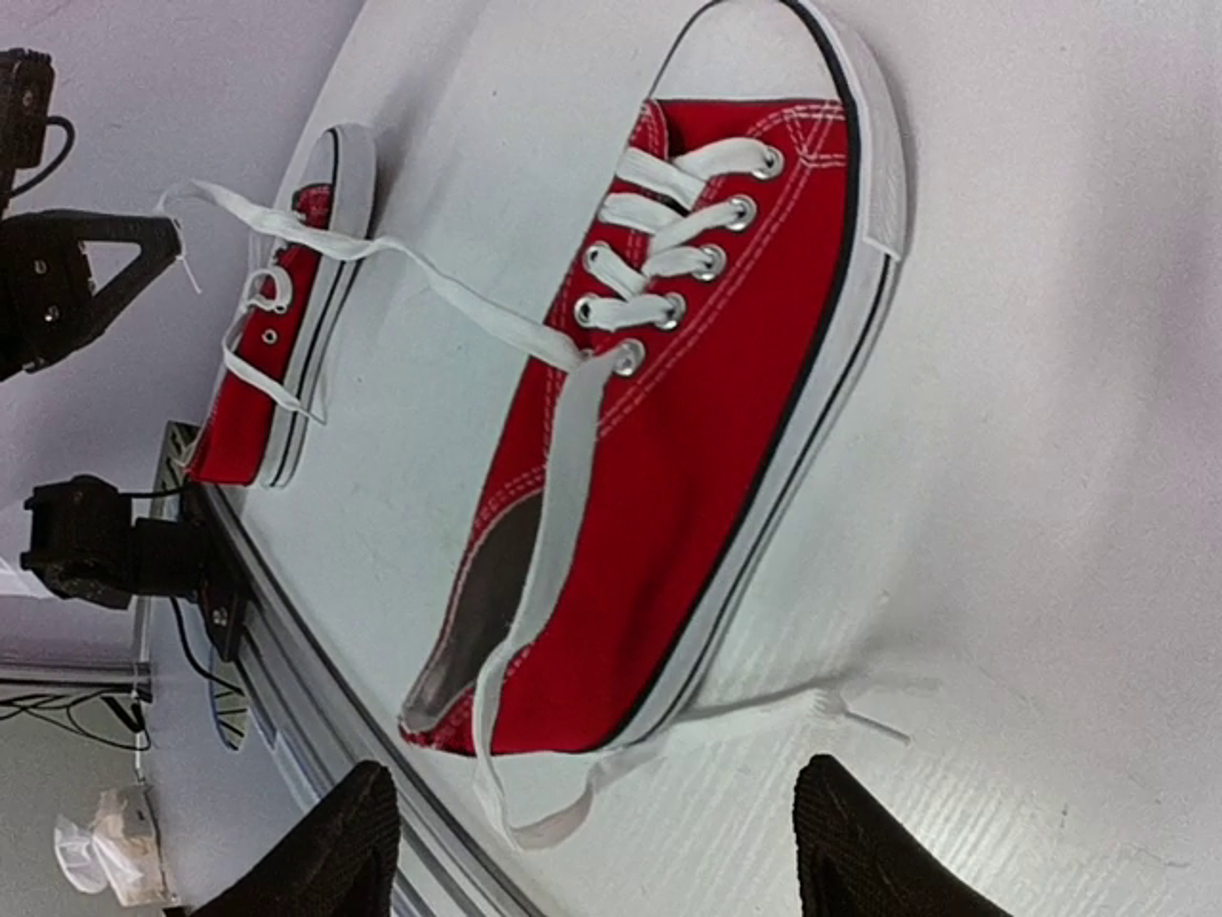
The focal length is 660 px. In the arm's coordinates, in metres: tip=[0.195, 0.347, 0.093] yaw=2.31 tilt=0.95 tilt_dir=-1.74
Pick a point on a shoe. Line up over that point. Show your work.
Shoe: pixel (252, 438)
Spot straight below the gripper: (835, 705)
Gap right in the image ≈ -0.335 m
Gap up in the image ≈ 0.130 m
Image right, in the arm's axes = (cos(yaw), sin(yaw)) = (cos(2.31), sin(2.31)) = (-0.674, 0.739)
Image up, in the arm's axes = (-sin(yaw), cos(yaw)) = (-0.739, -0.674)
Move = gap right · image right + gap up · image up = -0.335 · (-0.674, 0.739) + 0.130 · (-0.739, -0.674) = (0.130, -0.335) m
New position = tip + move = (0.195, 0.347) + (0.130, -0.335) = (0.325, 0.012) m
Length of the move = √(0.130² + (-0.335)²) = 0.359 m
Lined up to begin with (within 0.02 m)? 0.359 ≥ 0.02, so no
